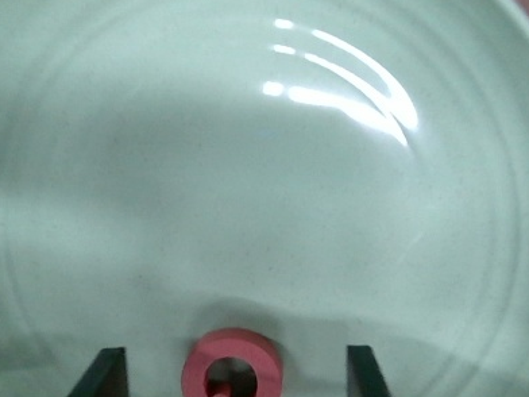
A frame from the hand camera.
Tell me how far the end effector's fingertips are from the mint green plate seen at (x=242, y=54). Use centimeters. Just the number. -> 9.7
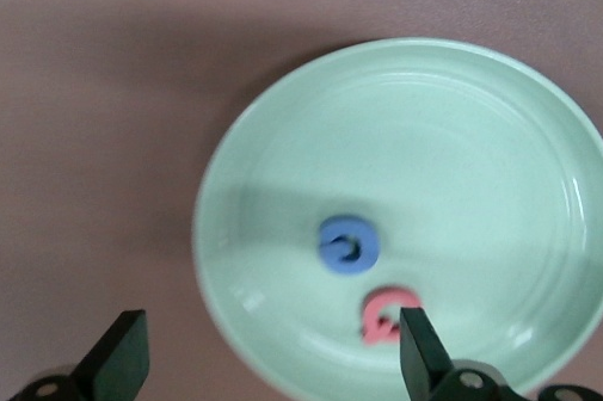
Tell me how far the end effector's fingertips are from the mint green plate seen at (x=541, y=124). Use centimeters. Just the number. -> 14.6
